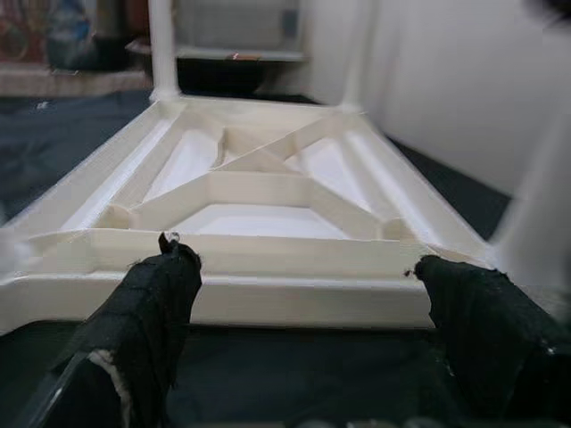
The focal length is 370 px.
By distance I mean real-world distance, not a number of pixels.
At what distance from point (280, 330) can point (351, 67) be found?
51.7cm

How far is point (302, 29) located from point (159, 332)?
0.851m

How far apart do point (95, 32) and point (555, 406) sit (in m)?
1.137

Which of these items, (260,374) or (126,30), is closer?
(260,374)

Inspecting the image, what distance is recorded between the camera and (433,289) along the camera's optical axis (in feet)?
0.322

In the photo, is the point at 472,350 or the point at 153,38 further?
the point at 153,38

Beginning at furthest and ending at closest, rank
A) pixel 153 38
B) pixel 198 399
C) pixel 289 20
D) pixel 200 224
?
1. pixel 289 20
2. pixel 153 38
3. pixel 200 224
4. pixel 198 399

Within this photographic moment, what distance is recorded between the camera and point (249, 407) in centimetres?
16.2

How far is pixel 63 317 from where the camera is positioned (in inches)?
6.95

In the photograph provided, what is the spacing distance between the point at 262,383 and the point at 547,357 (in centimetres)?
13.8

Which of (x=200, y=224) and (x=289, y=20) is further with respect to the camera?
(x=289, y=20)

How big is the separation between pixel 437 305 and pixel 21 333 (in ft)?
0.609

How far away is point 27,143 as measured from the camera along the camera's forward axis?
464 millimetres

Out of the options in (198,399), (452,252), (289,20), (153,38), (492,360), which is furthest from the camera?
(289,20)

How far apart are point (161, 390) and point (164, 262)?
1.10 inches

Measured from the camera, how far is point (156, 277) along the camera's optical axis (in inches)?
3.10

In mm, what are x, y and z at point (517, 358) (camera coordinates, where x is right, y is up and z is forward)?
(41, -26, 65)

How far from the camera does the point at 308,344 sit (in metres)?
0.193

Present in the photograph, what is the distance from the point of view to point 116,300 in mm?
70

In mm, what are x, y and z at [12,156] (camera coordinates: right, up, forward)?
(-320, 68, 420)

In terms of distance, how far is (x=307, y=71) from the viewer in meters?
0.826

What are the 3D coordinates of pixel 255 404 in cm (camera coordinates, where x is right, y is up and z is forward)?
(-1.5, -8.6, 16.4)

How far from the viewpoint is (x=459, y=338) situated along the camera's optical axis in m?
0.084
